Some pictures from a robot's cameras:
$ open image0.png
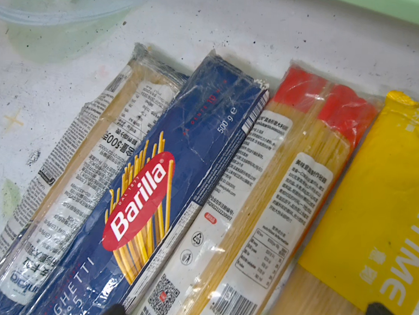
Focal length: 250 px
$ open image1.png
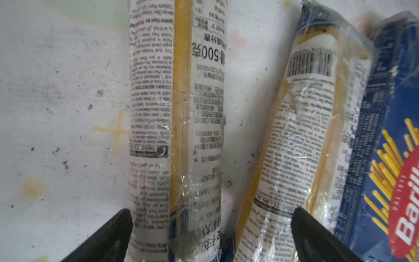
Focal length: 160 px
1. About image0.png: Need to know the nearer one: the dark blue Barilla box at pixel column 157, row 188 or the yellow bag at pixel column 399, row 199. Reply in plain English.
Of the yellow bag at pixel column 399, row 199 and the dark blue Barilla box at pixel column 157, row 188, the one nearer the lens is the yellow bag.
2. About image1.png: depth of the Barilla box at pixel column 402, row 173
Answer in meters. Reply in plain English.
Measured from the camera, the Barilla box at pixel column 402, row 173 is 0.121m away.
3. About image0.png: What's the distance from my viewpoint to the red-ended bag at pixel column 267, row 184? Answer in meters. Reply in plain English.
The red-ended bag at pixel column 267, row 184 sits 0.189m from the camera.
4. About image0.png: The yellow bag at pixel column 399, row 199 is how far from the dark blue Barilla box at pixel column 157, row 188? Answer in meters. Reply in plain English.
The dark blue Barilla box at pixel column 157, row 188 and the yellow bag at pixel column 399, row 199 are 0.177m apart.
